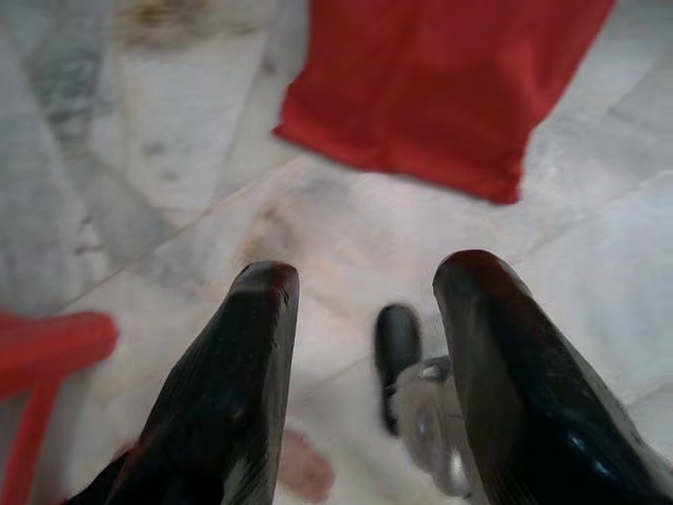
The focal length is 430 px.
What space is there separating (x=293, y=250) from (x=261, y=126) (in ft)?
0.66

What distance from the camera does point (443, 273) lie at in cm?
10.3

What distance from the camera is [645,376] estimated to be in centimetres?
61.8

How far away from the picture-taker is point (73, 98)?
700 millimetres

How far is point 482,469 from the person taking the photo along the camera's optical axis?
75mm

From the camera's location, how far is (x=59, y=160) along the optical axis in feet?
2.24

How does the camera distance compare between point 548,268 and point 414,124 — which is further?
point 548,268

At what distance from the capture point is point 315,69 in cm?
54.2

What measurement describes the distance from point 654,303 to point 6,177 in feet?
3.36

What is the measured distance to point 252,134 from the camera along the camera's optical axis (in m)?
0.66

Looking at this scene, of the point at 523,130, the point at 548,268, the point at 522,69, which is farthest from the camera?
the point at 548,268

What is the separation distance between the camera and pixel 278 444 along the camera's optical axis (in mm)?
74

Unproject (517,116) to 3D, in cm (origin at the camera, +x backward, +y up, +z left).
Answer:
(-50.8, 16.2, -21.5)

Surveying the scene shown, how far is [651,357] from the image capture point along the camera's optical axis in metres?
0.62

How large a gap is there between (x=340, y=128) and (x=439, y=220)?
0.20 meters

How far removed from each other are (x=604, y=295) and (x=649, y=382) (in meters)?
0.14

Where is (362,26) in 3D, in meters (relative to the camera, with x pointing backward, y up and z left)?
(-0.471, 0.249, -0.026)

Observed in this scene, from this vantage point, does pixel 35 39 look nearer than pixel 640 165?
No

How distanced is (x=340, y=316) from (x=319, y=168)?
227 millimetres

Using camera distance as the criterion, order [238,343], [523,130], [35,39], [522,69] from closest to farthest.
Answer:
[238,343]
[522,69]
[523,130]
[35,39]

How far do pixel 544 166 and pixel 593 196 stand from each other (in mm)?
85

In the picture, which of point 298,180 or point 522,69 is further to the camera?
point 298,180

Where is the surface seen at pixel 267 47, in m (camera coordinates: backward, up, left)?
(-0.666, 0.319, 0.112)
